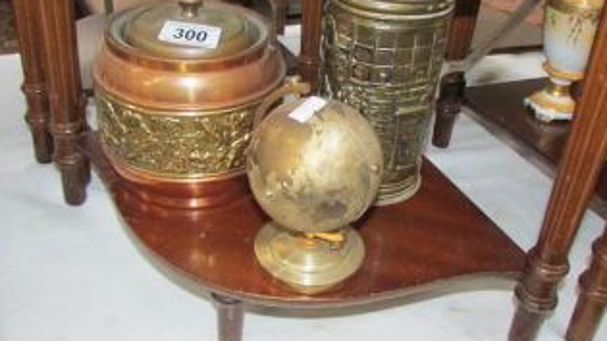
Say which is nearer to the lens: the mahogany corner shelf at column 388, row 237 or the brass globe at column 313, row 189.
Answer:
Should be the brass globe.
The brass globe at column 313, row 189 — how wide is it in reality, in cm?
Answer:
About 9.3 cm.
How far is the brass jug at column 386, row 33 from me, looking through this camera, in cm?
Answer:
The camera is 79.0 cm from the brass jug at column 386, row 33.
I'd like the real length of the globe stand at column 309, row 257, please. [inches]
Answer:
I'd guess 3.4 in.
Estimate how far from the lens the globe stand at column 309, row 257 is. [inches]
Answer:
The globe stand at column 309, row 257 sits about 30.6 in away.
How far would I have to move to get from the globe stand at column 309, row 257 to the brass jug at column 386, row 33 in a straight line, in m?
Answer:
I'd say 0.189 m.
